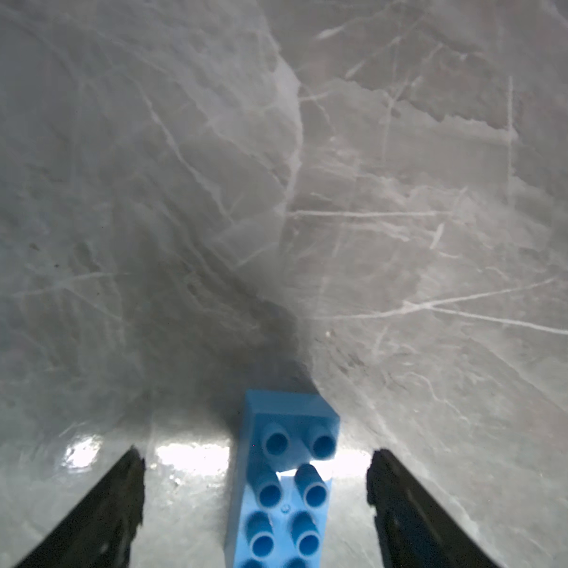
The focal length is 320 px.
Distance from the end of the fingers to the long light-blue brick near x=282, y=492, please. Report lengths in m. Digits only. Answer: 0.016
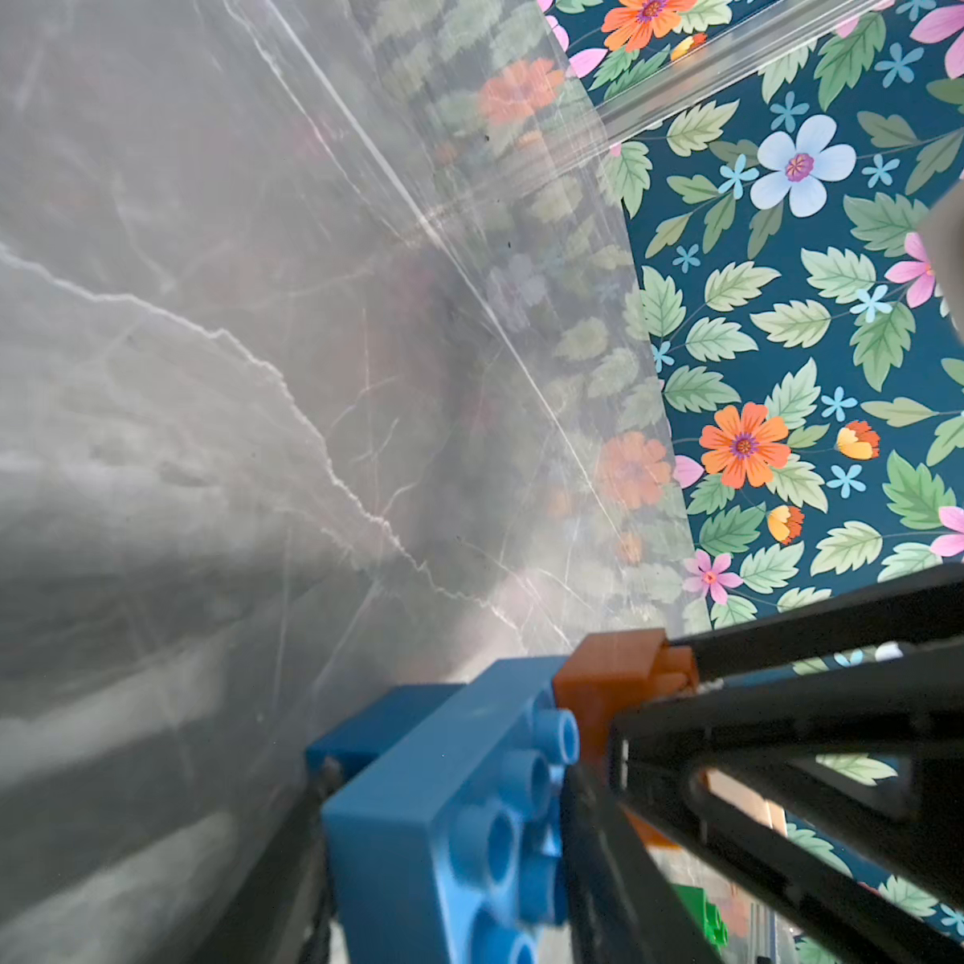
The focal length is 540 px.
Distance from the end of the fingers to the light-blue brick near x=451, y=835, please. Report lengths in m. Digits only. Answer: 0.030
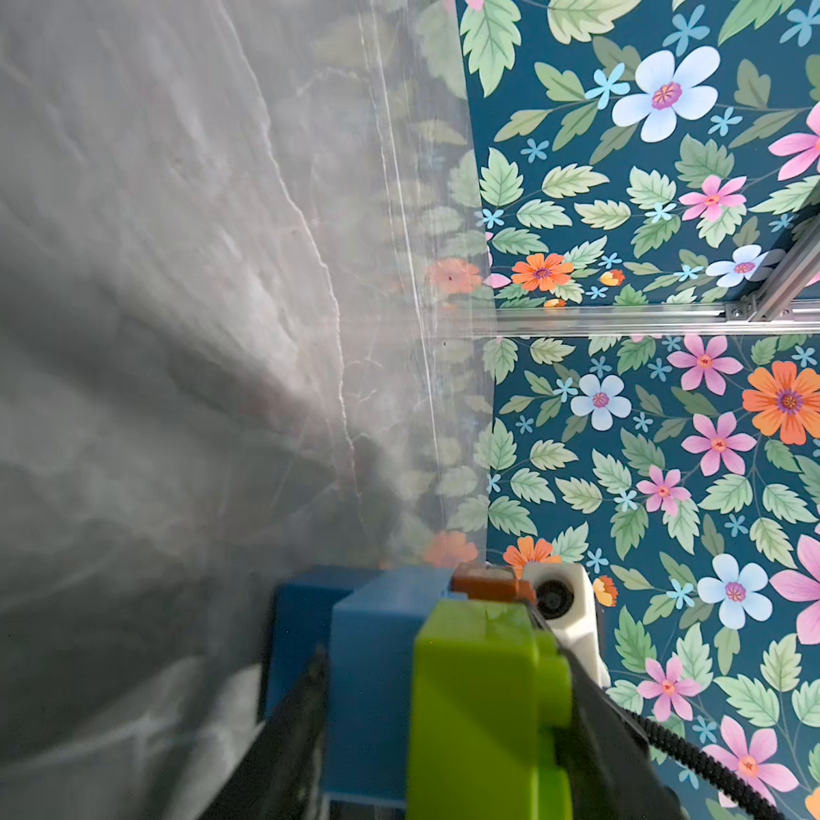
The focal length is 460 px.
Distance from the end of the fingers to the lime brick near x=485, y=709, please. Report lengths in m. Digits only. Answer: 0.033
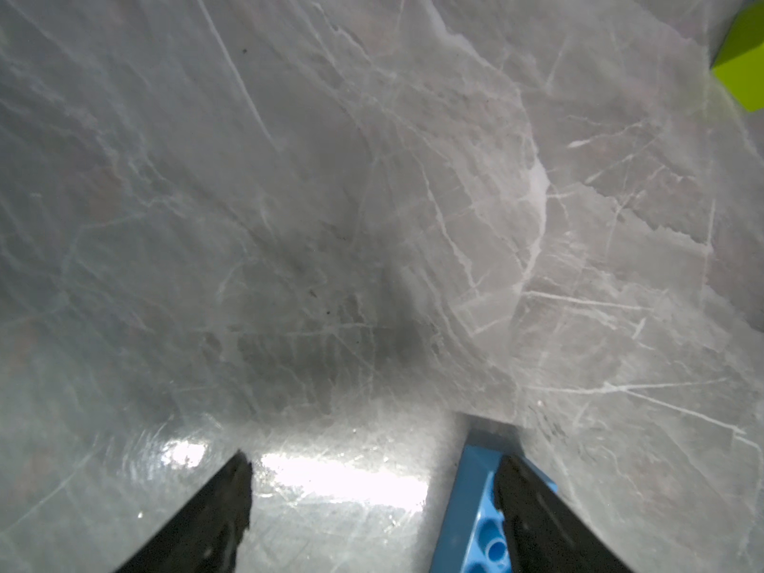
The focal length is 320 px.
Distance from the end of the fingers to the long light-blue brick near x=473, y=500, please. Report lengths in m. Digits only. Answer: 0.050
